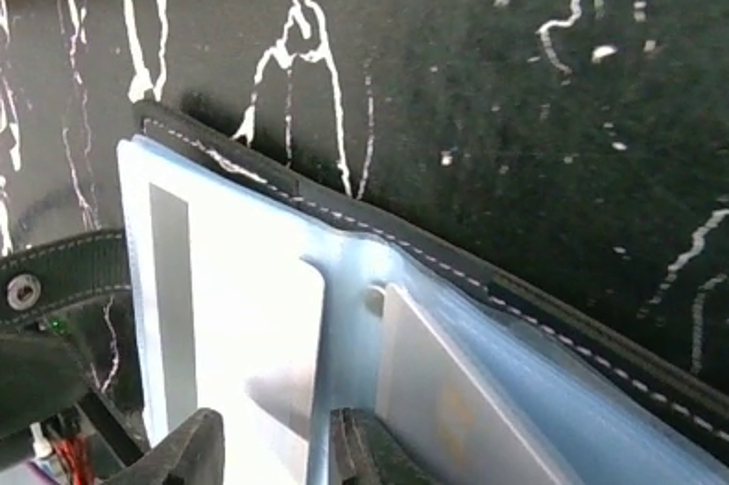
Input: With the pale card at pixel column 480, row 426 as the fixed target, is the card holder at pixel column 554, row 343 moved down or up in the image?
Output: Down.
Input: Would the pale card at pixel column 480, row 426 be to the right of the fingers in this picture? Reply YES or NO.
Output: YES.
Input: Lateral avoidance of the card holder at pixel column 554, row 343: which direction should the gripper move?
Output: Left.
